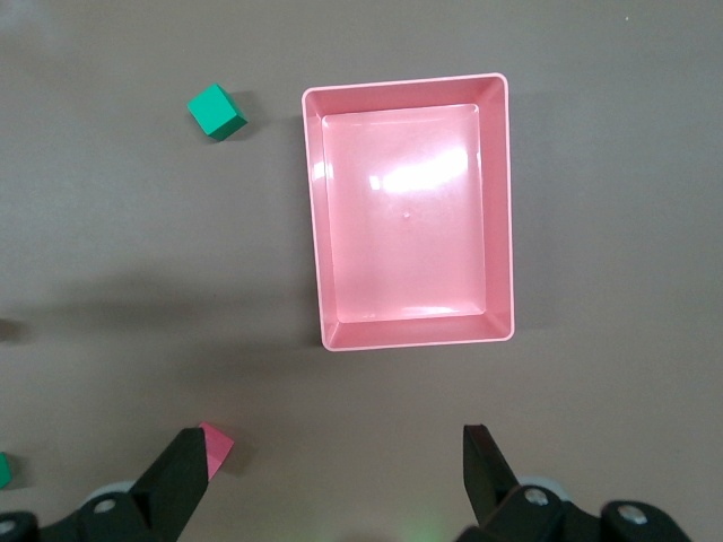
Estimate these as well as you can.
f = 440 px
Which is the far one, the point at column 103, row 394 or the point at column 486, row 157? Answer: point at column 103, row 394
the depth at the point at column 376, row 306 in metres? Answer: 0.642
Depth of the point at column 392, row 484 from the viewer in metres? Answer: 0.682
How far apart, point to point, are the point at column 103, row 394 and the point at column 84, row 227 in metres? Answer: 0.260
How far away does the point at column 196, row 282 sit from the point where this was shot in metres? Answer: 0.645
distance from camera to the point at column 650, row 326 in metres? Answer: 0.632
